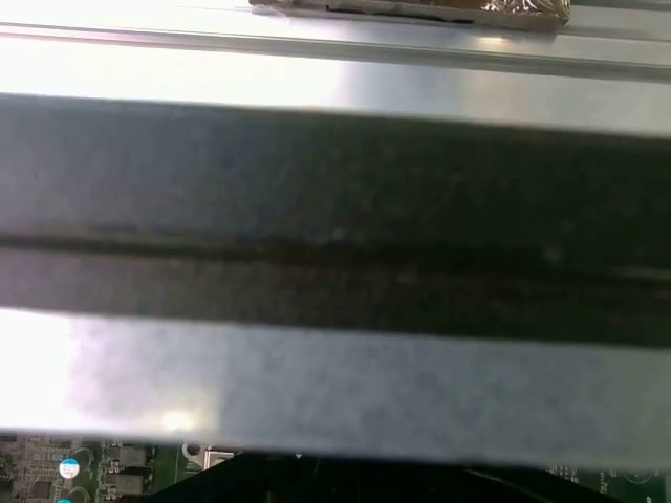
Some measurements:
Camera distance of pixel x=244, y=30?
8.2in
Camera distance of pixel x=459, y=56?
8.3in
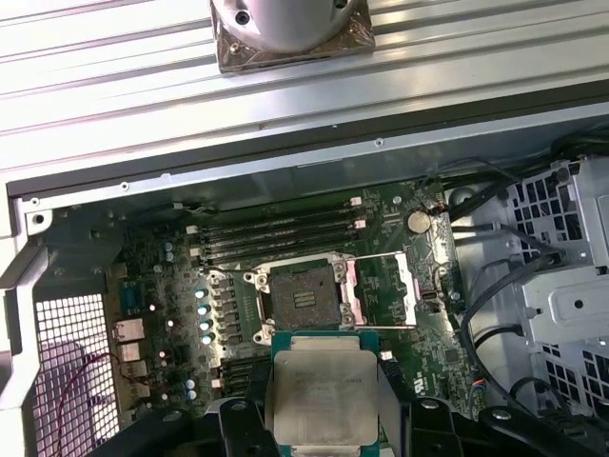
Camera distance of pixel x=52, y=311?
9.8in
Camera distance of pixel x=80, y=433?
10.1in
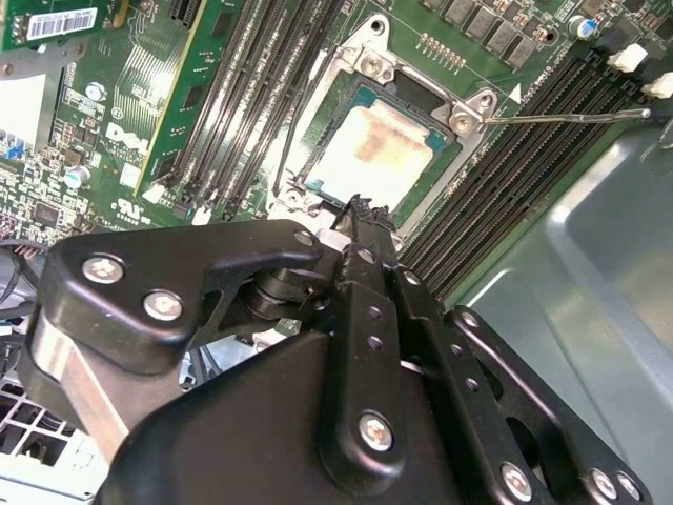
Camera distance of pixel x=97, y=91?
7.0in
Camera distance of pixel x=559, y=53?
6.6in
